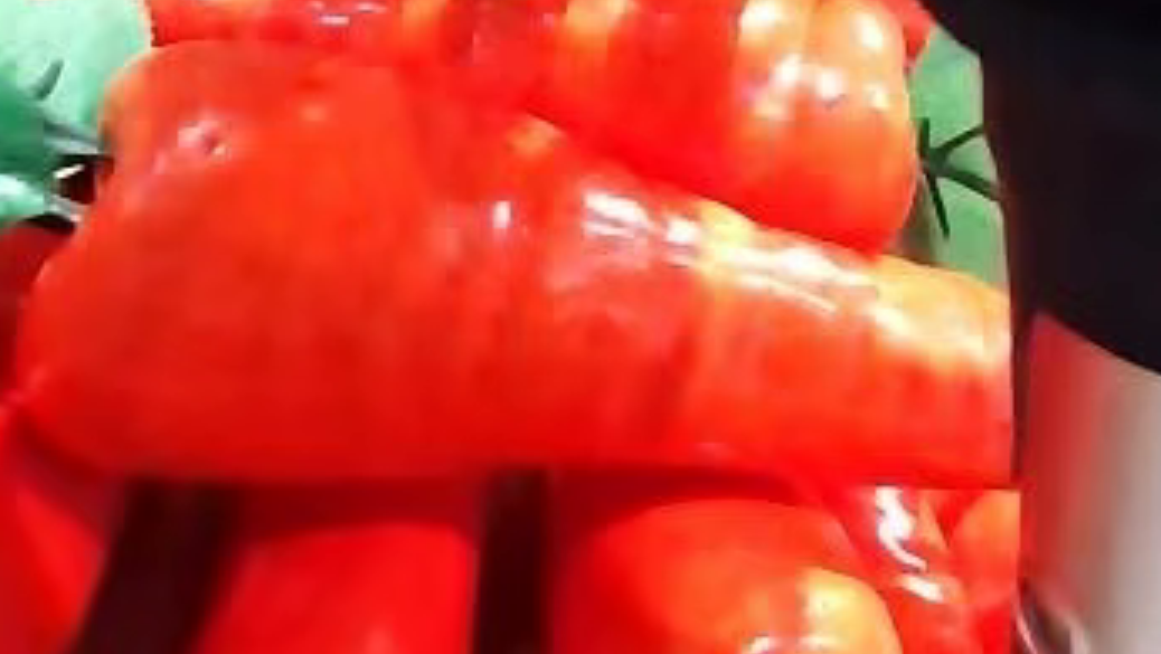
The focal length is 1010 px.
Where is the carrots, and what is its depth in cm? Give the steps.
Position in the image: (498, 280)
Edges: (511, 466), (514, 108)
Span in pixels = sqrt((514 - 511)**2 + (466 - 108)**2) = 358 px
Physical span ~ 4.2 cm
Depth = focal length * physical span / span in pixels = 1010 * 4.2 / 358 = 11.8 cm
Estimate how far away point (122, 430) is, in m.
0.10
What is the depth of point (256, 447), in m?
0.11
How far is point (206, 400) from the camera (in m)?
0.10
